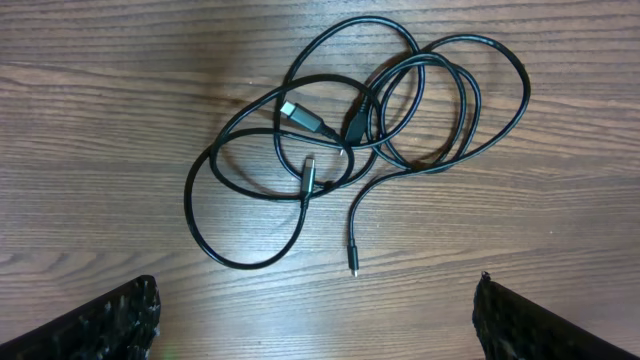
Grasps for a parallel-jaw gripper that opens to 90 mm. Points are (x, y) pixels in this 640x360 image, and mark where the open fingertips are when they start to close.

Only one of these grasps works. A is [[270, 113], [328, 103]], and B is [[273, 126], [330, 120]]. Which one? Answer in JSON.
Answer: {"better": "A", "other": "blocked"}

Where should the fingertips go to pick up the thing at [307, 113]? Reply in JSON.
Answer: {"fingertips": [[288, 126], [312, 86]]}

